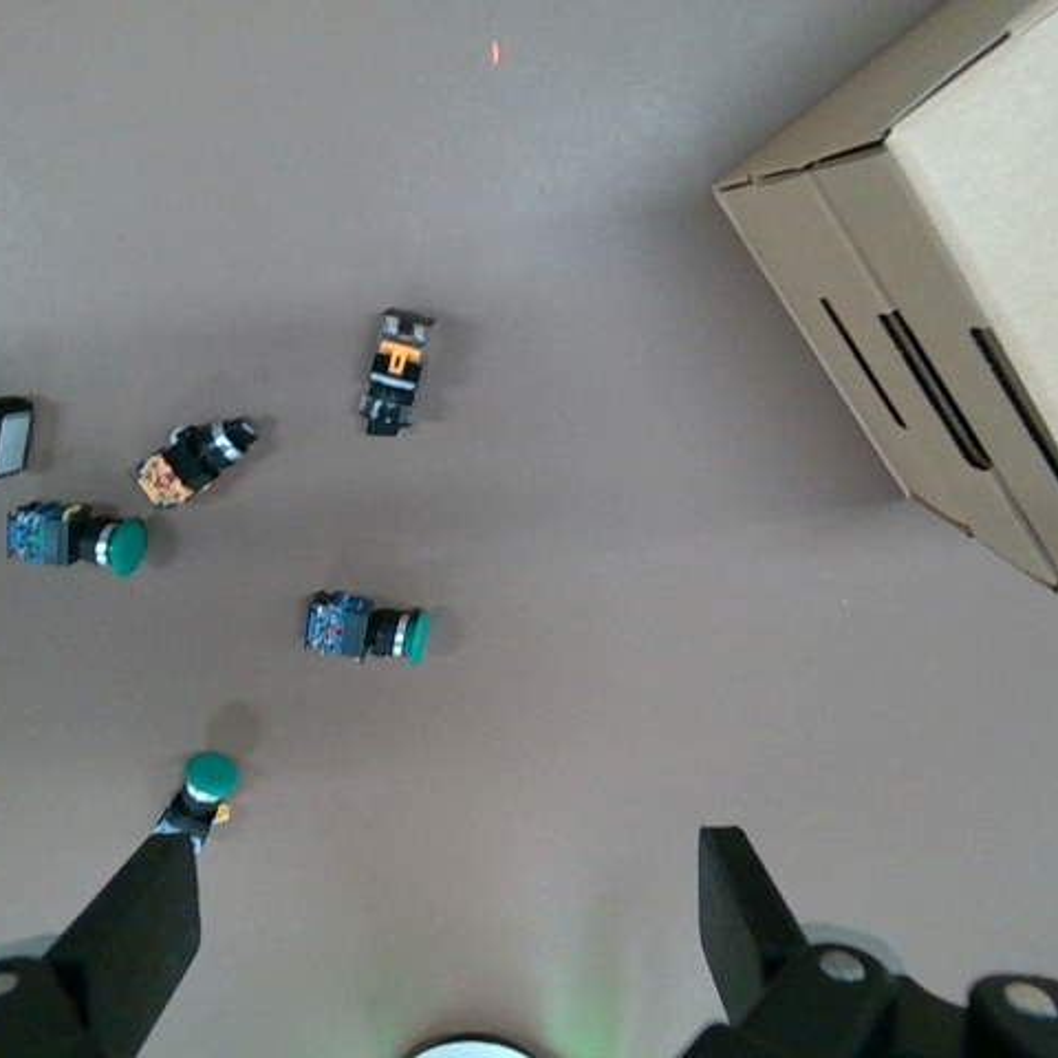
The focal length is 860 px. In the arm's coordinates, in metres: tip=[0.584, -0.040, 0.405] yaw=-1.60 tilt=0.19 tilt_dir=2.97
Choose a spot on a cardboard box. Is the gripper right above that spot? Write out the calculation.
Cardboard box: pixel (977, 225)
Going straight down, the gripper lands at: (498, 432)
Gap right in the picture ≈ 0.164 m
Gap up in the picture ≈ 0.116 m
Picture right, in the arm's axes = (cos(yaw), sin(yaw)) = (cos(-1.60), sin(-1.60)) = (-0.029, -1.000)
Picture up, in the arm's axes = (-sin(yaw), cos(yaw)) = (1.000, -0.029)
Move = gap right × picture right + gap up × picture up = 0.164 × (-0.029, -1.000) + 0.116 × (1.000, -0.029) = (0.111, -0.167) m
Goal = tip + move = (0.584, -0.040) + (0.111, -0.167) = (0.695, -0.207) m
Distance to move = √(0.111² + (-0.167)²) = 0.201 m
Lined up (within 0.02 m)? 0.201 ≥ 0.02, so no
